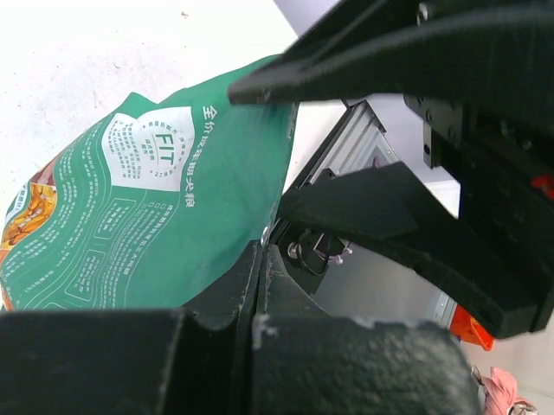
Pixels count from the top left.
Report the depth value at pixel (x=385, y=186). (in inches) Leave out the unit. 6.6
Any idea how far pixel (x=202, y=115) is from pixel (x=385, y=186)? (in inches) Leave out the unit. 4.4
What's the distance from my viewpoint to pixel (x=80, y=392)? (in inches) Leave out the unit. 1.1
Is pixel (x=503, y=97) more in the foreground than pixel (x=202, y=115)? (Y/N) Y
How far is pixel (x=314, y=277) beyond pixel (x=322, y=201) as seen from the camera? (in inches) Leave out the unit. 17.7
